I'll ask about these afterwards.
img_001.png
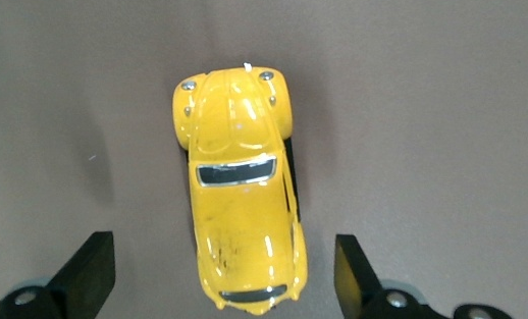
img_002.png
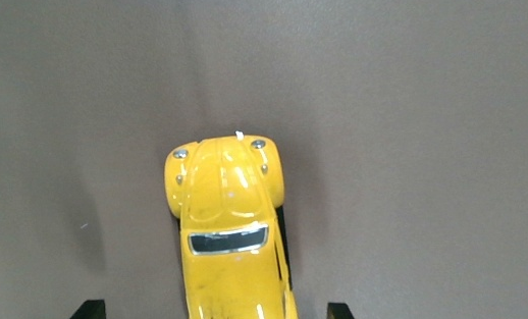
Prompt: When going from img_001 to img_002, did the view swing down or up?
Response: up

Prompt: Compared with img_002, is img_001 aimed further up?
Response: no

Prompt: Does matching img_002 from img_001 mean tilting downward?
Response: no

